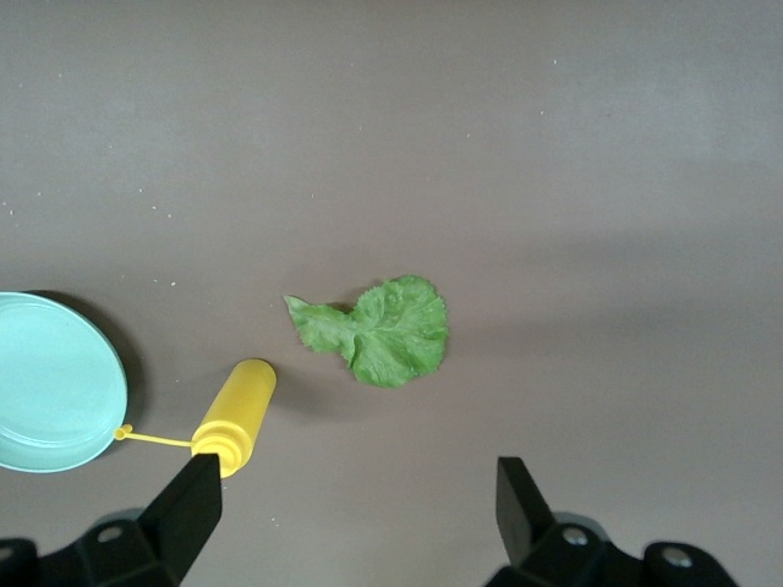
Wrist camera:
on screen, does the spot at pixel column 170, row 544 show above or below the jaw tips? below
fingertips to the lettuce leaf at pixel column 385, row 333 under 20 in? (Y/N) Y
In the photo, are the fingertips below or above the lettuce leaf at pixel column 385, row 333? below
